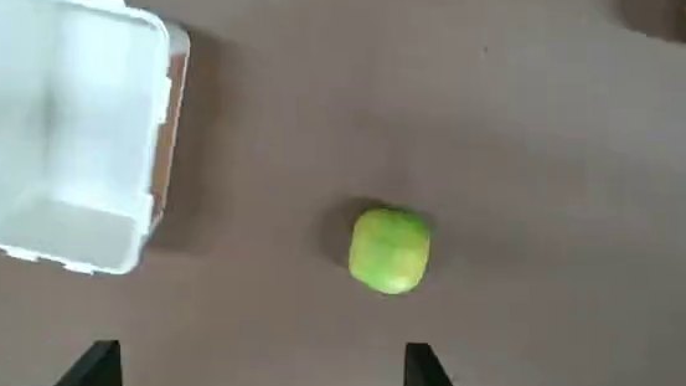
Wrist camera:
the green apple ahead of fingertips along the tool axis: 28 centimetres
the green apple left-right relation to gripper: right
